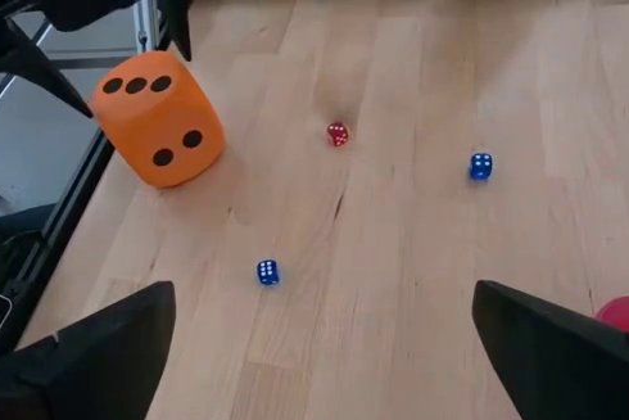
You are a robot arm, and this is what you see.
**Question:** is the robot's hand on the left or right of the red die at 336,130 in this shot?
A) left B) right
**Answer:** A) left

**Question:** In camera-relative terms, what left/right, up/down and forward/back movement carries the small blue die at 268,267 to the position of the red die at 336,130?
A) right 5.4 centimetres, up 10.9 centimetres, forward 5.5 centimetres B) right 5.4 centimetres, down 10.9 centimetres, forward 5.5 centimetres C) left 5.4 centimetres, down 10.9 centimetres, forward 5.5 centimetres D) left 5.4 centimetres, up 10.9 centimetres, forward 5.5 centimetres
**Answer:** A) right 5.4 centimetres, up 10.9 centimetres, forward 5.5 centimetres

